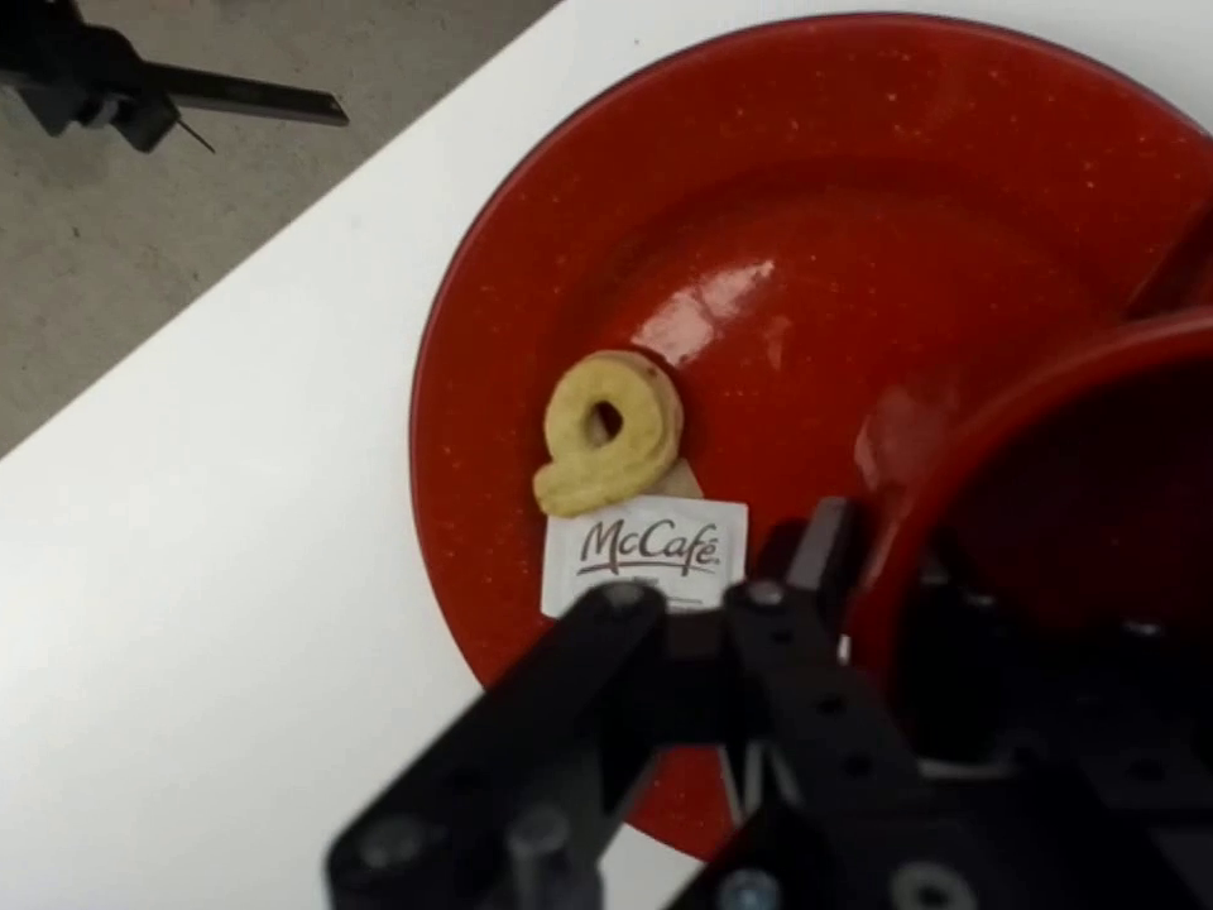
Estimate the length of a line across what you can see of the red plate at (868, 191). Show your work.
True size ~ 22.4 cm
Edge pixels: (412, 455), (1136, 84)
Apparent size = sqrt((1136 - 412)**2 + (455 - 84)**2) = 814 px
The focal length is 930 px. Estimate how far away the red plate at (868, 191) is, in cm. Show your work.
Distance = focal length * true size / apparent size = 930 * 22.4 / 814 = 25.6 cm
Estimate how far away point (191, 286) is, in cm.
133.9
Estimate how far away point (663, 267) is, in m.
0.273
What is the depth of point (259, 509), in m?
0.336
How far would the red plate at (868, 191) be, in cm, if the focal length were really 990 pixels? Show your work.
Distance = focal length * true size / apparent size = 990 * 22.4 / 814 = 27.2 cm
